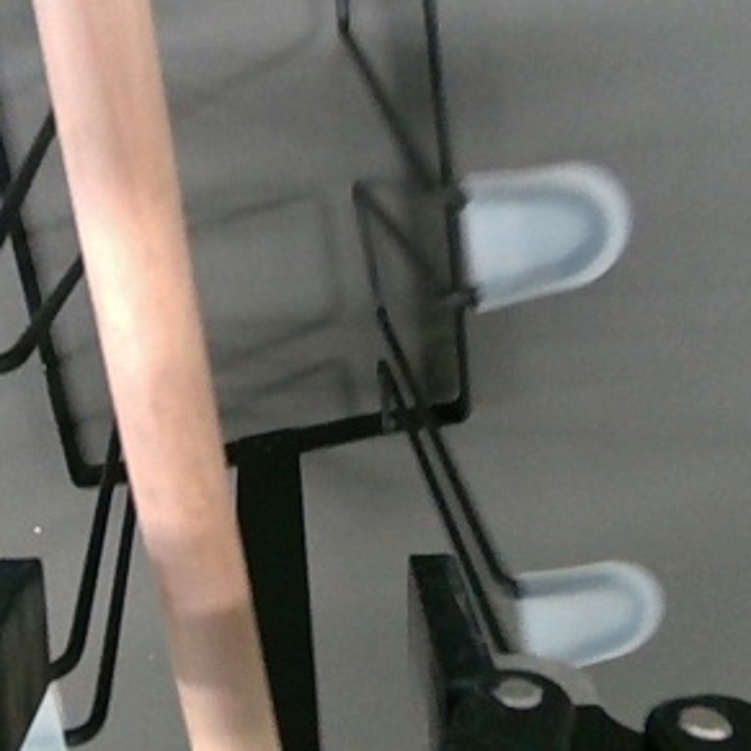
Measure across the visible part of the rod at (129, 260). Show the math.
Real span ≈ 1.3 cm
Opposite edges: (86, 269), (187, 249)
Span in the image = √((187 - 86)² + (269 - 249)²) = 103 px
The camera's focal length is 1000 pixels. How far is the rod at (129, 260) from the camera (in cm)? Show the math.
Distance = focal length · real span / span in the image = 1000 · 1.3 / 103 = 12.6 cm
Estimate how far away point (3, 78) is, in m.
0.286
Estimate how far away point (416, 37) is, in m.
0.289
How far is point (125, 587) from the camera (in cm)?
34.4
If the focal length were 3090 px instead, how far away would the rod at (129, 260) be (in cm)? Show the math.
Distance = focal length · real span / span in the image = 3090 · 1.3 / 103 = 39.0 cm
